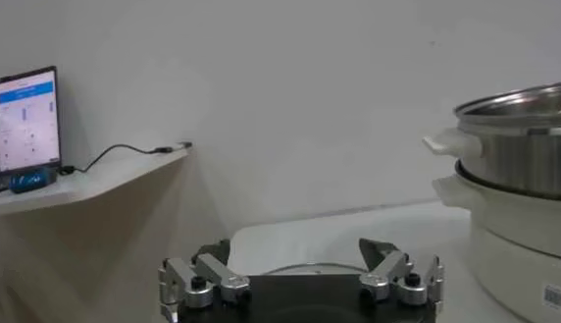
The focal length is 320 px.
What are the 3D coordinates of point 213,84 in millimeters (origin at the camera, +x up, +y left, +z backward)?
(169, 149, -718)

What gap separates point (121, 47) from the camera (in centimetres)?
73.4

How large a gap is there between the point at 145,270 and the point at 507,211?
82.5 centimetres

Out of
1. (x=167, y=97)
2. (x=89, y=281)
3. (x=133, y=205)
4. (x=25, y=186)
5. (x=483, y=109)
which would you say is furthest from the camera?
(x=89, y=281)

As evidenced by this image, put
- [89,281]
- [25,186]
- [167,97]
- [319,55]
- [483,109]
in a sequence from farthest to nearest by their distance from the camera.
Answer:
1. [89,281]
2. [167,97]
3. [319,55]
4. [25,186]
5. [483,109]

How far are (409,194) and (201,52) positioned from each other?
21.70 inches

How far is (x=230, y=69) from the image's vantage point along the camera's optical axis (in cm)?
70.5

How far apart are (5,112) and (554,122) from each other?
100.9cm

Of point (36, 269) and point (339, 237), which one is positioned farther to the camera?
point (36, 269)

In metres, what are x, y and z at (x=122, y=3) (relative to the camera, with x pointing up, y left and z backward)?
(0.349, 0.351, -0.713)

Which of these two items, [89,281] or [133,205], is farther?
[89,281]

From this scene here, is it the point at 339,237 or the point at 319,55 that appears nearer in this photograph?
the point at 339,237

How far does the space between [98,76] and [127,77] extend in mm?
74

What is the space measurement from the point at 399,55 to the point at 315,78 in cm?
17.3

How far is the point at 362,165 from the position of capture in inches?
27.77

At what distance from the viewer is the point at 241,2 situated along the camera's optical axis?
0.675 metres

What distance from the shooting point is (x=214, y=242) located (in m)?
0.797

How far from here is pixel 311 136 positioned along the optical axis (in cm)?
70.9

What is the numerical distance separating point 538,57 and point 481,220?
1.481ft

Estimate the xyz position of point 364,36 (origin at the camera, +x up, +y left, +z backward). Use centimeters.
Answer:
(25.0, -16.8, -65.2)

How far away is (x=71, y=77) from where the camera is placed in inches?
30.18

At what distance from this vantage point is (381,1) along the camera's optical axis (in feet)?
2.082

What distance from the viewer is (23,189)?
0.503 meters
